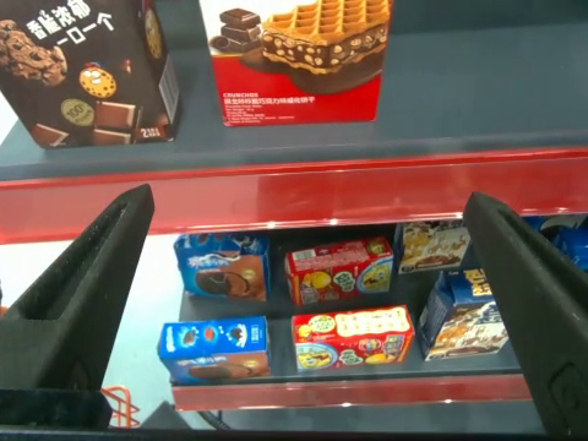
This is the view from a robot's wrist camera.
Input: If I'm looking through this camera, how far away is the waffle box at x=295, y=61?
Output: Approx. 7.6 inches
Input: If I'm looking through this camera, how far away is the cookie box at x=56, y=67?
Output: Approx. 7.4 inches
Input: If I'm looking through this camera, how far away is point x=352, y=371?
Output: Approx. 18.2 inches
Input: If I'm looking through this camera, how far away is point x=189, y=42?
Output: Approx. 11.4 inches
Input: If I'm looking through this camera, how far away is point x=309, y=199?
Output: Approx. 8.7 inches
